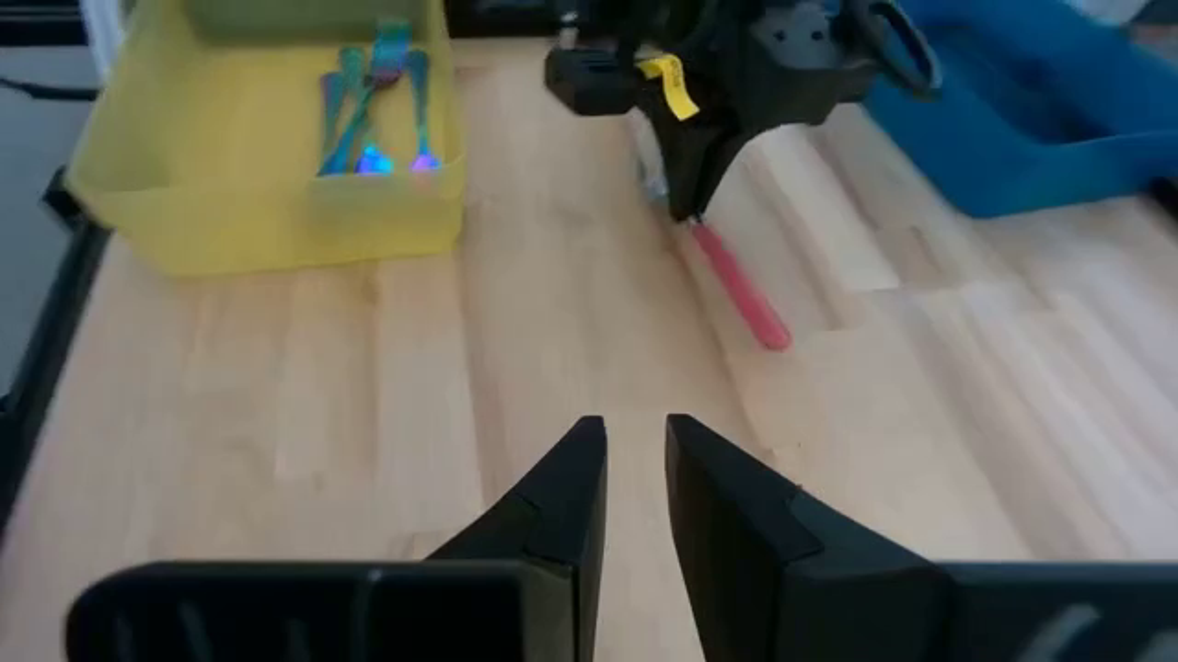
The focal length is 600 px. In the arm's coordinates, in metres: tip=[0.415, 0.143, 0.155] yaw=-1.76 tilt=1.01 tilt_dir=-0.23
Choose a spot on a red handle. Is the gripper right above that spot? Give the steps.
Red handle: at (759, 313)
Spot straight below the gripper: (583, 630)
Offset right in the image ≈ 0.102 m
Offset up in the image ≈ 0.169 m
Image right, in the arm's axes = (cos(yaw), sin(yaw)) = (cos(-1.76), sin(-1.76)) = (-0.188, -0.982)
Image up, in the arm's axes = (-sin(yaw), cos(yaw)) = (0.982, -0.188)
Move = offset right · image right + offset up · image up = 0.102 · (-0.188, -0.982) + 0.169 · (0.982, -0.188) = (0.147, -0.132) m
New position = tip + move = (0.415, 0.143) + (0.147, -0.132) = (0.562, 0.011) m
Distance to move = √(0.147² + (-0.132)²) = 0.198 m
Lined up (within 0.02 m)? 0.198 ≥ 0.02, so no
